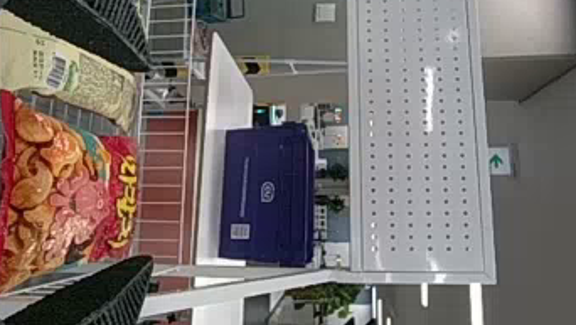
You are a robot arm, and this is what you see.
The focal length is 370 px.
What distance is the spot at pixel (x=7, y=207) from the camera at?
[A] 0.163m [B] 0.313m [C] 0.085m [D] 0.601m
B
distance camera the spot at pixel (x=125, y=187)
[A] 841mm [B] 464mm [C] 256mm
B
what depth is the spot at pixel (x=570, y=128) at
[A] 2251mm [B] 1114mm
A
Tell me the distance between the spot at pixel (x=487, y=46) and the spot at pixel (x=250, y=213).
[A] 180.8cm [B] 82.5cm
A
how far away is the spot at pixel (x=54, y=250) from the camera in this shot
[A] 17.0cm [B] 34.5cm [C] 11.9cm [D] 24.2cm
B
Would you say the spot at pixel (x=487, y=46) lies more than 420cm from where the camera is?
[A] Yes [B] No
B
